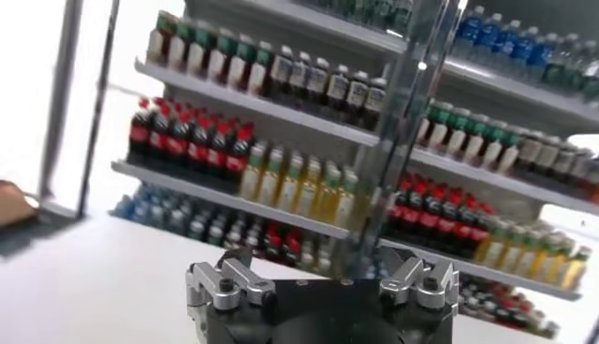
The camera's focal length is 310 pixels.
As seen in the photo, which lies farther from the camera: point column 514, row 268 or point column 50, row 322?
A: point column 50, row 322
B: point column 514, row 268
B: point column 514, row 268
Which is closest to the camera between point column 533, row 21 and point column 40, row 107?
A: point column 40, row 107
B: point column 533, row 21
B: point column 533, row 21
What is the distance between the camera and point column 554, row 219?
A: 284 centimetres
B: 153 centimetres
B: 153 centimetres
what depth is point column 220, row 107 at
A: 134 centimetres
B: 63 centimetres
A: 134 centimetres
